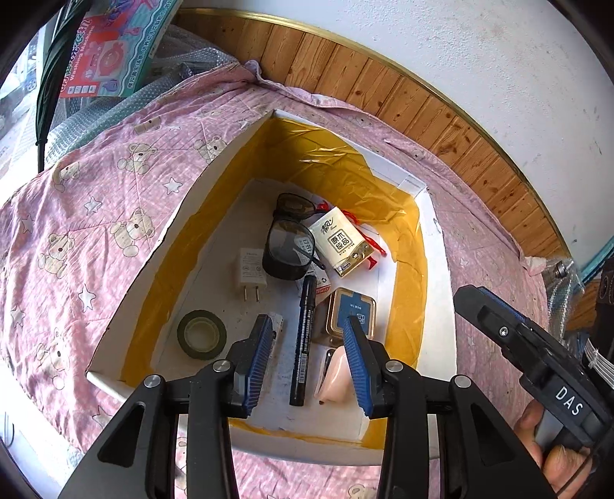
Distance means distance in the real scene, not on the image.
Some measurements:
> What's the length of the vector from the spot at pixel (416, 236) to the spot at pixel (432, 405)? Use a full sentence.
The spot at pixel (432, 405) lies at a distance from the spot at pixel (416, 236) of about 24.3 cm.
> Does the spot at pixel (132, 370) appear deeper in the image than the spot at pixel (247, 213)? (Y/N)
N
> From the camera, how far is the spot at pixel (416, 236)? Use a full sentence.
Looking through the camera, the spot at pixel (416, 236) is about 27.1 cm away.
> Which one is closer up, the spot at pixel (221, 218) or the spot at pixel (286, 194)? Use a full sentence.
Of the spot at pixel (221, 218) and the spot at pixel (286, 194), the shallower in depth is the spot at pixel (221, 218).
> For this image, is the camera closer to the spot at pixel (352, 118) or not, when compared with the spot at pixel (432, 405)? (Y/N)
N
